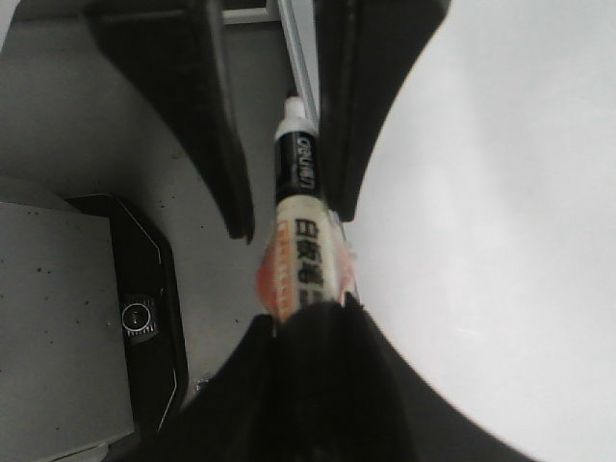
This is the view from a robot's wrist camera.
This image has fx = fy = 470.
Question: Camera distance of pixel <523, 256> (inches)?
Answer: 12.9 inches

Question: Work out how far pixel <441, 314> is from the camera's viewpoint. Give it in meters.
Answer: 0.373 meters

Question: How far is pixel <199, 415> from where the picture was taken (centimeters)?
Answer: 7.2 centimeters

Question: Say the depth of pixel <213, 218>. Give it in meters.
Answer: 1.130 meters

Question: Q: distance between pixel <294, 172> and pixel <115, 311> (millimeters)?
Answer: 790 millimeters

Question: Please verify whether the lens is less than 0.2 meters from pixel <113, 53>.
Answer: yes

